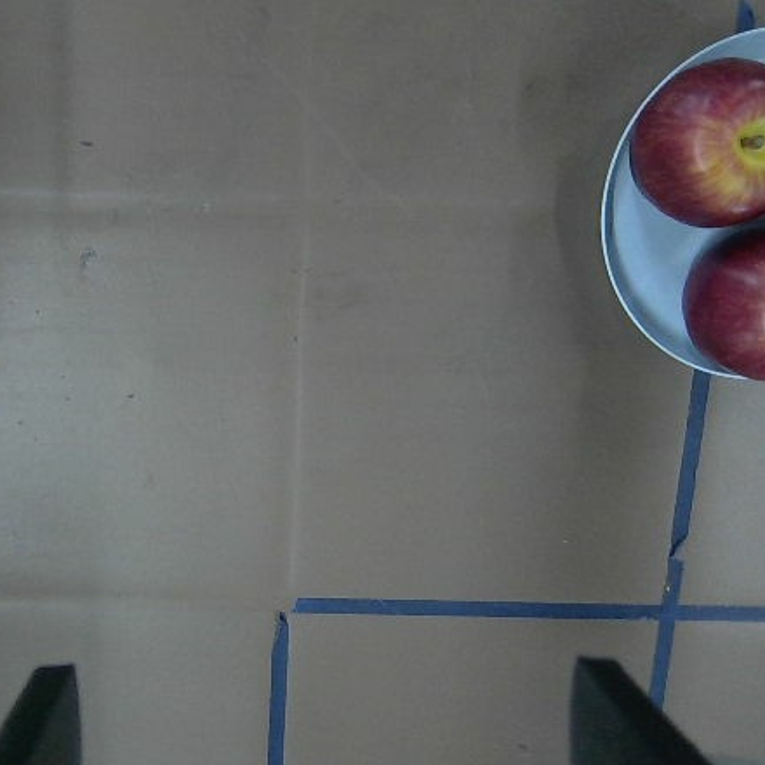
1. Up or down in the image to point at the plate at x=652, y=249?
Needs to go up.
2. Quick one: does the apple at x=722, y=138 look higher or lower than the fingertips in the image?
The apple at x=722, y=138 is higher in the image.
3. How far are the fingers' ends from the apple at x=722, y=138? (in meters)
My estimate: 0.335 metres.
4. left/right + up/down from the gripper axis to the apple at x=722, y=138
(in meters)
You'd move 0.199 metres to the right and 0.154 metres up.
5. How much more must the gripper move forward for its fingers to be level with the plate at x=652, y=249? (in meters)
It's 0.289 metres.
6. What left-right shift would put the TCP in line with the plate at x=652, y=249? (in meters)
From here, 0.201 metres to the right.
